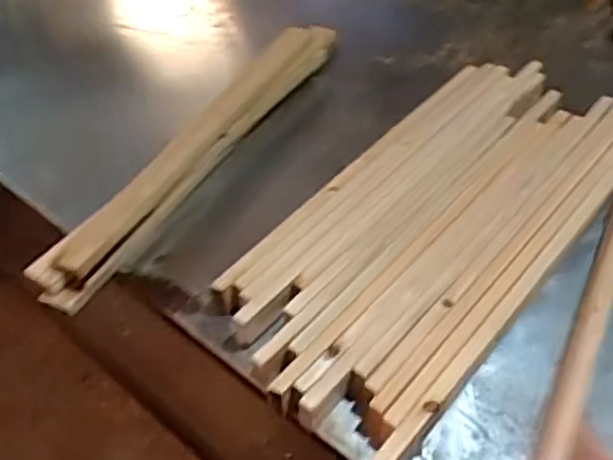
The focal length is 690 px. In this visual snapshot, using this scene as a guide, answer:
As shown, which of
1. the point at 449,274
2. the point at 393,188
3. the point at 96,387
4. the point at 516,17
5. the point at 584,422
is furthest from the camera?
the point at 96,387

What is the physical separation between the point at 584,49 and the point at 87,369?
43.46 inches

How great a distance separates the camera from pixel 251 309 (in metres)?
0.663

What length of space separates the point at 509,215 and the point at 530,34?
18.65 inches

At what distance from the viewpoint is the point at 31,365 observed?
4.886 ft

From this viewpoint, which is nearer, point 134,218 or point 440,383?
point 440,383

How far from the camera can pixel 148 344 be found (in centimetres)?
127.6

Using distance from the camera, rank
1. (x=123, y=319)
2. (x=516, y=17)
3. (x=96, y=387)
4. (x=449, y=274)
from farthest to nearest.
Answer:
(x=96, y=387)
(x=123, y=319)
(x=516, y=17)
(x=449, y=274)

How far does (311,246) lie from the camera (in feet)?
2.311

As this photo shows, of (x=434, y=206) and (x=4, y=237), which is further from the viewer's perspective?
(x=4, y=237)

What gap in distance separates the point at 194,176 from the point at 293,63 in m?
0.215

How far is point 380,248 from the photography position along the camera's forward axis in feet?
2.283

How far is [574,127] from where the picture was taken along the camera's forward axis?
79.8 cm

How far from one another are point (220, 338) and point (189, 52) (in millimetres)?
668

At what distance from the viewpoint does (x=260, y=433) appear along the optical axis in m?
1.369

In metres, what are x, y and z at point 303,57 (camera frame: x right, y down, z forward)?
(-0.005, -0.229, 0.927)

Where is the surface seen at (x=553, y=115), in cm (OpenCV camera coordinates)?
(28.8, -13.3, 81.9)

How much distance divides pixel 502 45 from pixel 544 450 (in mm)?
673

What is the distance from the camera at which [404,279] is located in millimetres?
671

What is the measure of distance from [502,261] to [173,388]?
2.729 feet

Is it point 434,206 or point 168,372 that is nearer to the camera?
point 434,206

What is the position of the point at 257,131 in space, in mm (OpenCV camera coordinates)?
(-62, -124, 872)

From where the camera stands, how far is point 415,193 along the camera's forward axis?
29.19 inches
